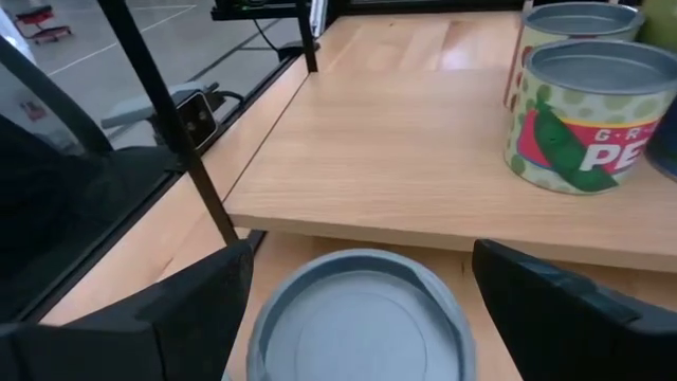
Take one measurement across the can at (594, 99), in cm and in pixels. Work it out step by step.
Real span ≈ 8.4 cm
Edge pixels: (573, 192), (609, 40)
Span in pixels = √((609 − 573)² + (192 − 40)²) = 156 px
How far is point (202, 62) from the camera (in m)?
2.687
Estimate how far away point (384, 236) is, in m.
0.183
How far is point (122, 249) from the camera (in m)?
0.256
